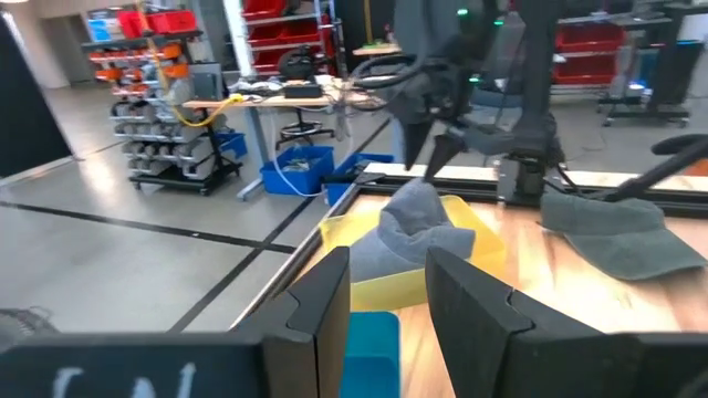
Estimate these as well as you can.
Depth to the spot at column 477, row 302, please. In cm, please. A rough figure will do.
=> 7 centimetres
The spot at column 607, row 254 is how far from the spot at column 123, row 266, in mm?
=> 2549 millimetres
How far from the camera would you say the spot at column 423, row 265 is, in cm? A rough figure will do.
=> 50 centimetres
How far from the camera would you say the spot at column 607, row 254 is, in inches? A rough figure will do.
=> 21 inches
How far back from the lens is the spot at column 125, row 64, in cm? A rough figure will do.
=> 286 centimetres
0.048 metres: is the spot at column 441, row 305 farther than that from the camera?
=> yes
